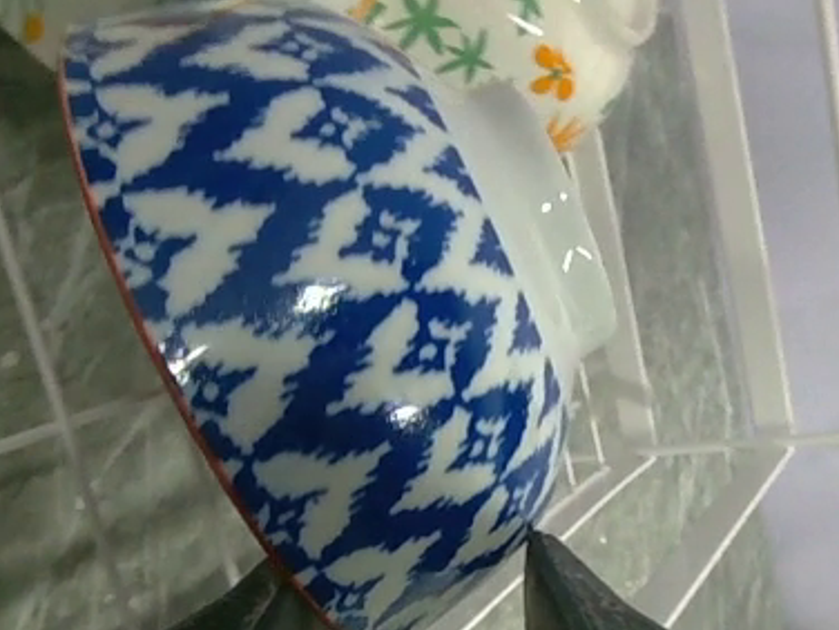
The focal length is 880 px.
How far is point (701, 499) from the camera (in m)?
0.552
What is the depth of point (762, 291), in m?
0.312
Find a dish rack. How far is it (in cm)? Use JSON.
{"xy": [623, 432], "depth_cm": 35.8}
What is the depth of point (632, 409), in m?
0.348
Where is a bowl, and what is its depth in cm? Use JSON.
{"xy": [351, 246], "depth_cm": 10.5}
